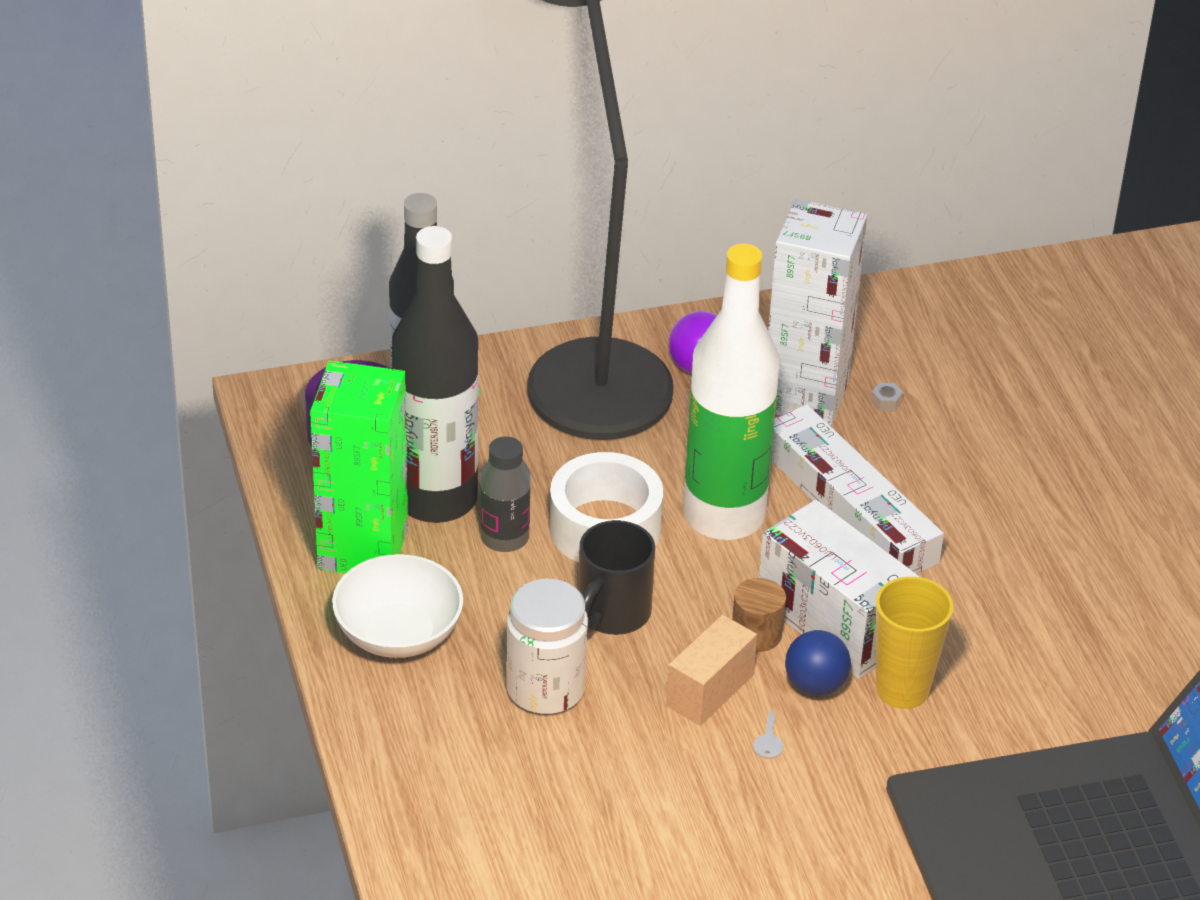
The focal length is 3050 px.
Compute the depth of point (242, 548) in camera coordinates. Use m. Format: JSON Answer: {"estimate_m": 3.38}
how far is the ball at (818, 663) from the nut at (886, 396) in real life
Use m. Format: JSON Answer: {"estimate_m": 0.41}
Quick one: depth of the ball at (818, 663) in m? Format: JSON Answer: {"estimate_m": 2.59}
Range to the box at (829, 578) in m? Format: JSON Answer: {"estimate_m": 2.62}
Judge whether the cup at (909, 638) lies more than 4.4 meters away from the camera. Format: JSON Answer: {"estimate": false}
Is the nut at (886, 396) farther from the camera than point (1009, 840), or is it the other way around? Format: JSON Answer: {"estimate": "nut at (886, 396)"}
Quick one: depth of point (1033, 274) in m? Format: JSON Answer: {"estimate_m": 3.07}
